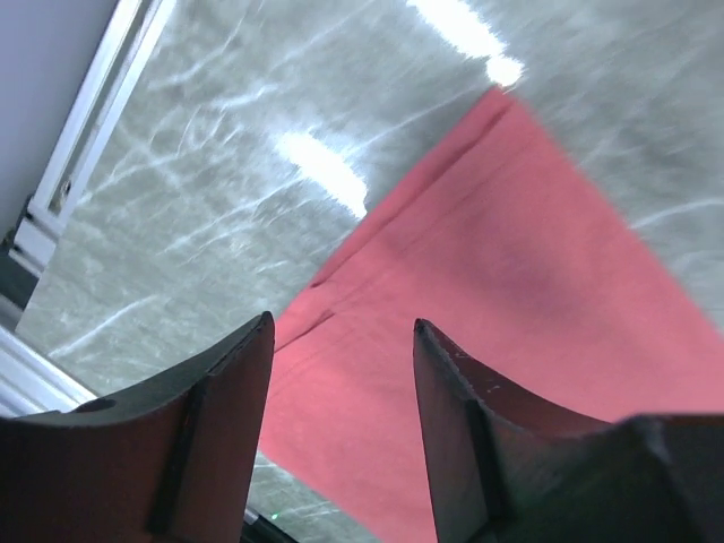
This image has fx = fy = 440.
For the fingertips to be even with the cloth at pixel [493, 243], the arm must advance 7.0 cm.
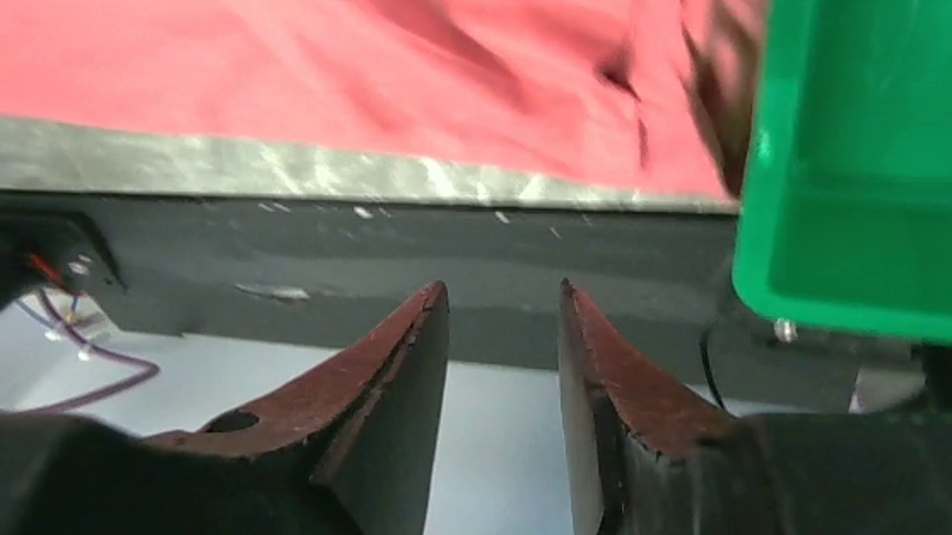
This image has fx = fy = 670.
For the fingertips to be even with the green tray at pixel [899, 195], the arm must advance 9.1 cm.
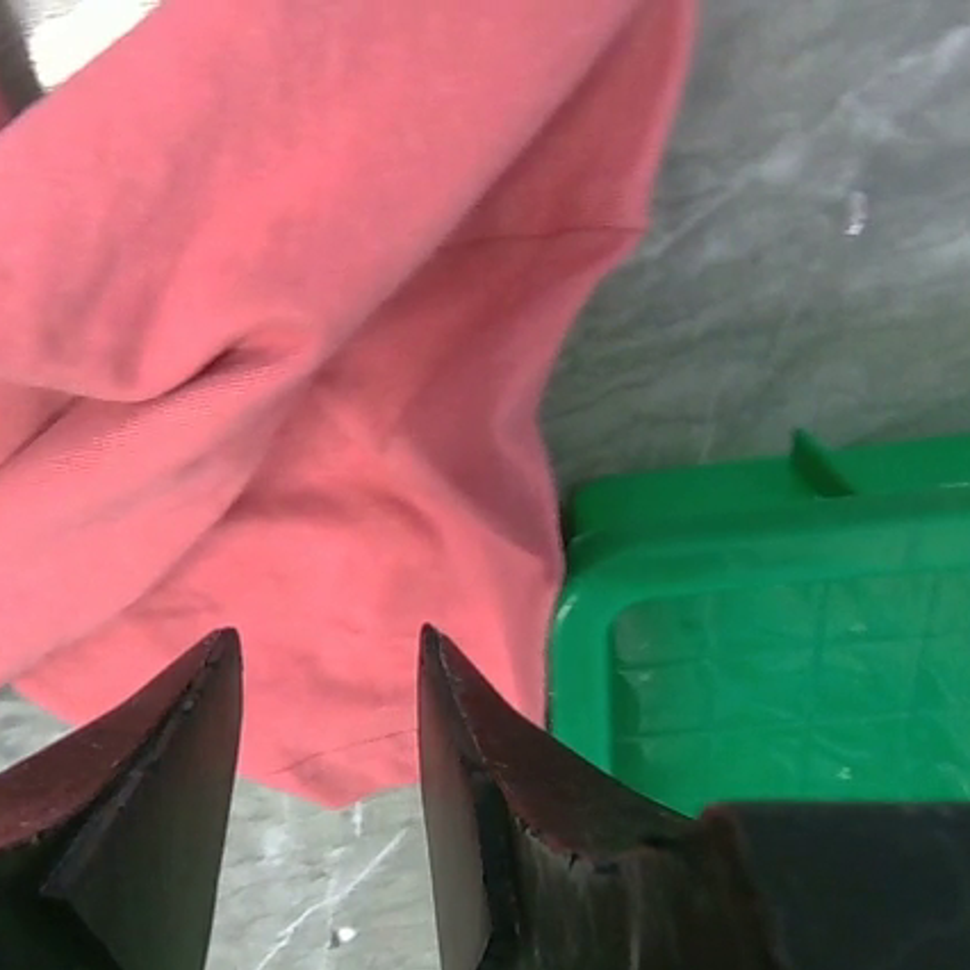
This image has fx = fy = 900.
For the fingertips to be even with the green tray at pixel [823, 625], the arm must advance 5.3 cm.
